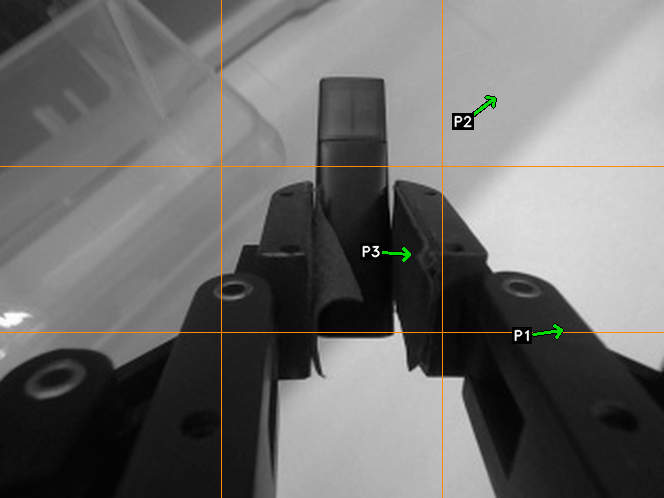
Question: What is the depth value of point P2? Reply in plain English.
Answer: Along the camera's viewing axis, point P2 is 26.3 centimeters out.

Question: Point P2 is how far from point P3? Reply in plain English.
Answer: The distance from point P3 to point P2 is 20.9 centimeters.

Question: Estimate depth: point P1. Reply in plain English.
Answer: The depth of point P1 is 6.7 centimeters.

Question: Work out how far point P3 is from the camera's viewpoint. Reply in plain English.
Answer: From the viewpoint of this photo, point P3 is 9.1 centimeters away.

